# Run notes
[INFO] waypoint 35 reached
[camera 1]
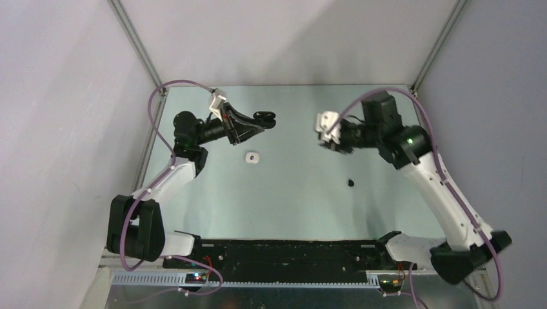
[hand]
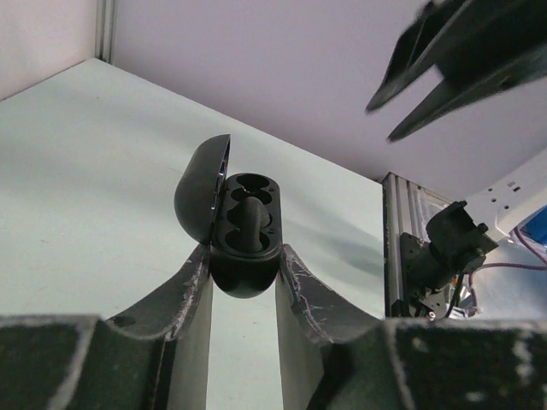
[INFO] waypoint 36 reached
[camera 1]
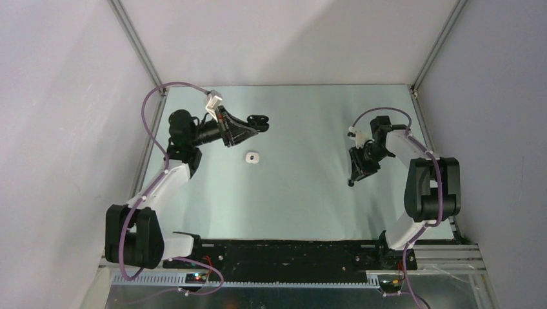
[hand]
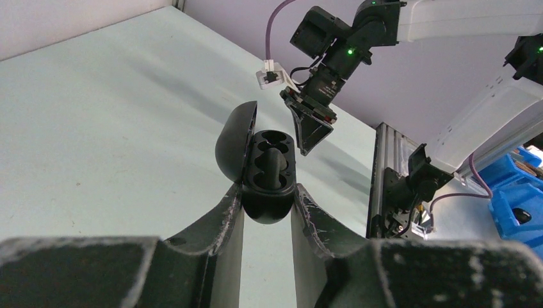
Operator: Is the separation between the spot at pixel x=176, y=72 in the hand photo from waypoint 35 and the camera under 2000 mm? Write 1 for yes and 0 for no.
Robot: 1
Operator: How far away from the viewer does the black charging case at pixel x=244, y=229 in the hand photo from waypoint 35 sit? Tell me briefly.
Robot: 121 mm, roughly.
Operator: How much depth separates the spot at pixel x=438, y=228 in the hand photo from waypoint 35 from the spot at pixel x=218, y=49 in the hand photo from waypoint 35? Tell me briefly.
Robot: by 229 mm
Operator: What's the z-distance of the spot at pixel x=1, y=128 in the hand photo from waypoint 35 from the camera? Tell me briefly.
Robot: Close to 544 mm.
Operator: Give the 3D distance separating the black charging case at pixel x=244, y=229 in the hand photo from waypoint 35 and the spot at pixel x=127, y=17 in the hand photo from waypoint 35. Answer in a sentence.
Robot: I'd say 851 mm.
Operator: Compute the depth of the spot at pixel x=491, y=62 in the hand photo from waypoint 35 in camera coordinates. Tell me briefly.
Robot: About 244 mm from the camera.
